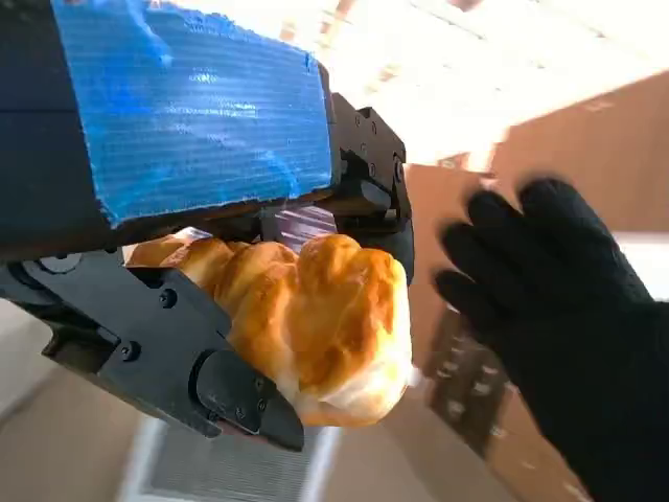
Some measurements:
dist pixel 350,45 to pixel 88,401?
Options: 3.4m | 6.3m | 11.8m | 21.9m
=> 3.4m
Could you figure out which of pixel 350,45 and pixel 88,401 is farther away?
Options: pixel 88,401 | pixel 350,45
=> pixel 350,45
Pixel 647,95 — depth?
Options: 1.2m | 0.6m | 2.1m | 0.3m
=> 2.1m
